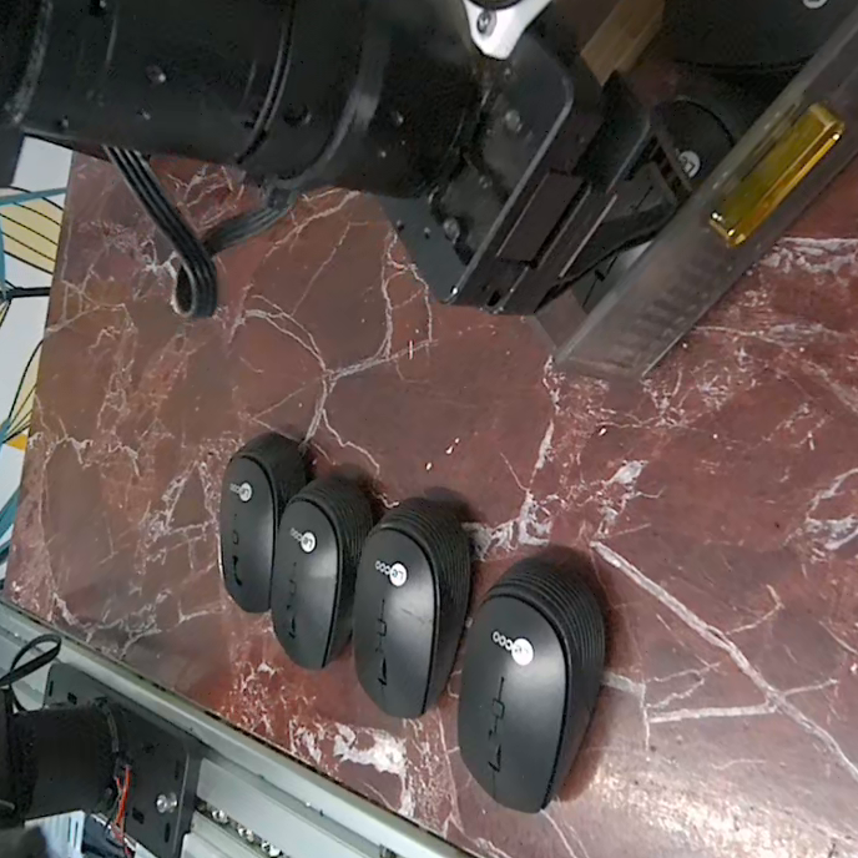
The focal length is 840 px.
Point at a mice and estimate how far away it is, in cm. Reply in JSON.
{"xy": [331, 515], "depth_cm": 43.7}
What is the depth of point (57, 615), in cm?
67.3
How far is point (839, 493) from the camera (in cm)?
30.4
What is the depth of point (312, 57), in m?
0.186
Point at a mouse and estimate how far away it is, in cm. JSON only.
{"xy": [538, 630], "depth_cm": 34.4}
